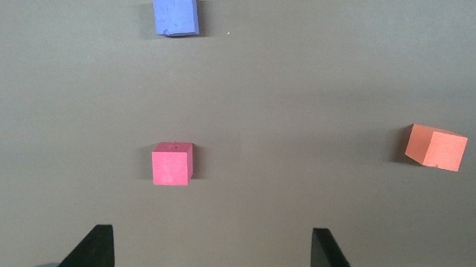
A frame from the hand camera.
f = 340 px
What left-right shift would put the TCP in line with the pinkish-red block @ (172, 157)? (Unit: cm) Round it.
left by 9 cm
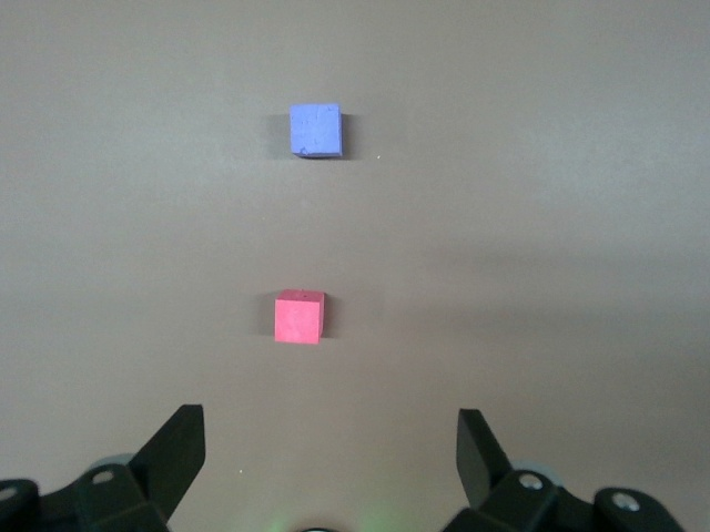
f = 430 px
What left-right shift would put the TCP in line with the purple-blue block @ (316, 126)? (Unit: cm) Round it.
left by 4 cm
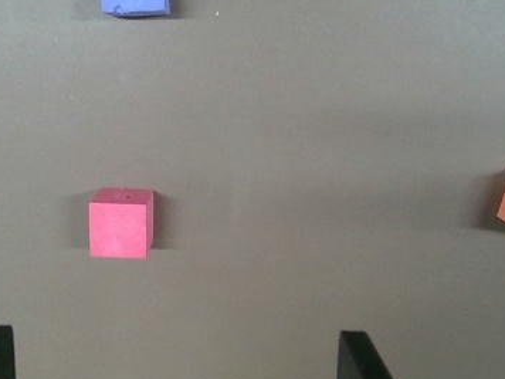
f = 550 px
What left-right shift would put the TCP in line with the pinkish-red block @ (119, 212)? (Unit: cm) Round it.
left by 8 cm
